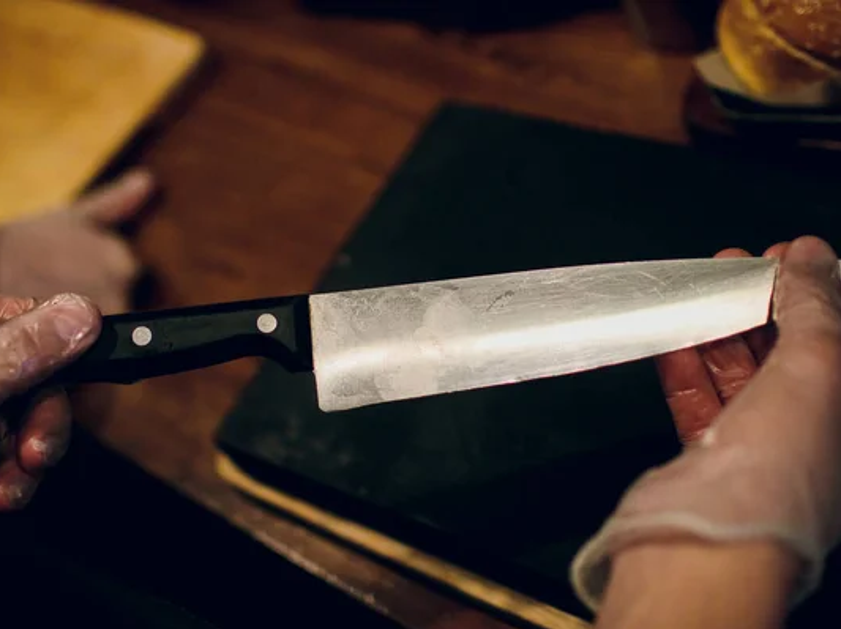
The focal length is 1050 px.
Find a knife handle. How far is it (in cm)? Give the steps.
Position in the image: (196, 341)
Endpoints: (54, 379), (306, 322)
Size in the image = sqrt((306 - 54)^2 + (379 - 322)^2) = 258 px
Real size ≈ 9.5 cm
Distance = focal length * real size / size in the image = 1050 * 9.5 / 258 = 38.7 cm
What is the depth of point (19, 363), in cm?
37.5
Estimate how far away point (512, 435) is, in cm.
43.0
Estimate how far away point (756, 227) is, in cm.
45.4
